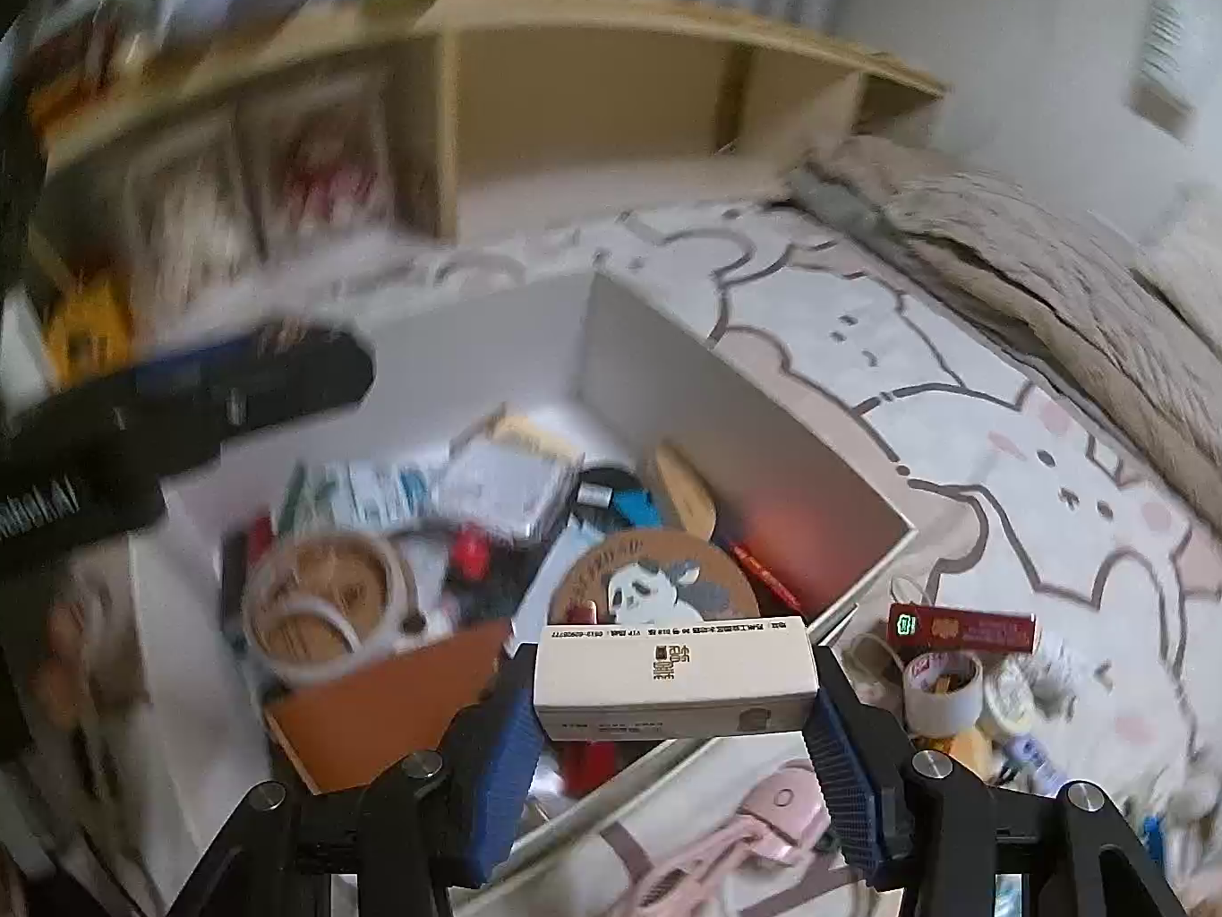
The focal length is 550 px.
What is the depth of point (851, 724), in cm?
8.7
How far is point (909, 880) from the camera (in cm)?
5.8
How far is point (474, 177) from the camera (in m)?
0.68
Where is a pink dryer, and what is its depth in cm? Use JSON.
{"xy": [726, 851], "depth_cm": 21.8}
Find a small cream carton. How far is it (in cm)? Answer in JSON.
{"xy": [677, 676], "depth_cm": 10.2}
